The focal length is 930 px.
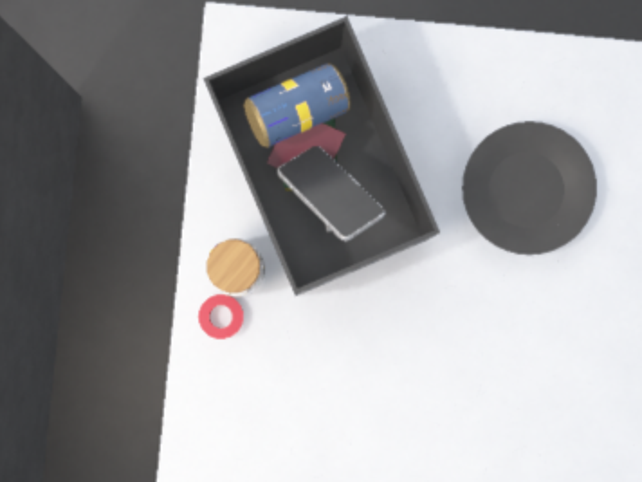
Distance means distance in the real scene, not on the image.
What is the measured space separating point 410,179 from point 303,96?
0.17m

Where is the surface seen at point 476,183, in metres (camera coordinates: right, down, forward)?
(0.214, -0.079, 1.306)

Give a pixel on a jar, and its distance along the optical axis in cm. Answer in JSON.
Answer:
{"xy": [235, 268], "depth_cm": 120.5}

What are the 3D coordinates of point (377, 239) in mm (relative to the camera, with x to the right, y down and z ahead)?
(79, -2, 1306)

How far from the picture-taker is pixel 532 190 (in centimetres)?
131.5

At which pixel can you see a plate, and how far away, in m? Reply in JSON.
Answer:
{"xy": [529, 188], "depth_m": 1.315}

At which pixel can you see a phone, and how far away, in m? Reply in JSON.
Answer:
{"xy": [330, 192], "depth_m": 1.210}

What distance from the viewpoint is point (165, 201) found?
2.07 metres

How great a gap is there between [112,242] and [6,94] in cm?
54.7

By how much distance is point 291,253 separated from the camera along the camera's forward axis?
1.30 meters

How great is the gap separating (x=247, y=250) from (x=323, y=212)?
11.0 centimetres

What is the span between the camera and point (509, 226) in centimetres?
130.8

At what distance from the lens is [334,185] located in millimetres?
1216

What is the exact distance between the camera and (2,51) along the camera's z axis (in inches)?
60.74

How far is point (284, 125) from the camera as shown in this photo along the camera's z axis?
117.7cm

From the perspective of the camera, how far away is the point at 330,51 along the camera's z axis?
1.32 metres
